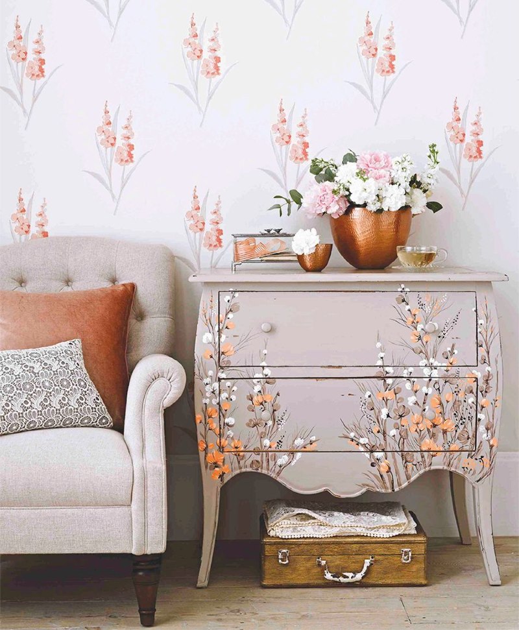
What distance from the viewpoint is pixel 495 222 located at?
8.39ft

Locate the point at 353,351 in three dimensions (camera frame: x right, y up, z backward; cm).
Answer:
(27, -10, -210)

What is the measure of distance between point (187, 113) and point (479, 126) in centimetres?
100

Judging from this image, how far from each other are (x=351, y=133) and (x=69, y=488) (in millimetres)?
1485

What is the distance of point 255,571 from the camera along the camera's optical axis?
227 cm

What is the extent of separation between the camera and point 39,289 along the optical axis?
2389 millimetres

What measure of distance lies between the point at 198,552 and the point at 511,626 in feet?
3.30

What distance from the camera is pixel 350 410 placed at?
210 centimetres

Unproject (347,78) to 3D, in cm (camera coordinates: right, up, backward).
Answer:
(30, 80, -249)

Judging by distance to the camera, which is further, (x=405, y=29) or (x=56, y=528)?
(x=405, y=29)

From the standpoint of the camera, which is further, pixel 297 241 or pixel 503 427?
pixel 503 427

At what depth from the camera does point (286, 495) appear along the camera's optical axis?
100 inches

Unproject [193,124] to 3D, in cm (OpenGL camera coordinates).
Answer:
(-23, 65, -249)

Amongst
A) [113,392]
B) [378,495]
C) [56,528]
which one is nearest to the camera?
[56,528]

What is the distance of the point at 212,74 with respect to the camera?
2475 mm

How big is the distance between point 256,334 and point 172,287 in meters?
0.45

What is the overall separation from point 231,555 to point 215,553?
0.06 meters

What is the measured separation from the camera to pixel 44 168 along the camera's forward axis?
2.51 metres

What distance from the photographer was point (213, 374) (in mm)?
2102

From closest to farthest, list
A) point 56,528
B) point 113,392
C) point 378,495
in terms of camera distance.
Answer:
1. point 56,528
2. point 113,392
3. point 378,495

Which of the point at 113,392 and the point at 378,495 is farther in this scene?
the point at 378,495

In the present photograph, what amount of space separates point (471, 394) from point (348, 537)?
55cm

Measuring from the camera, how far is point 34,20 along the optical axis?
2.47 m
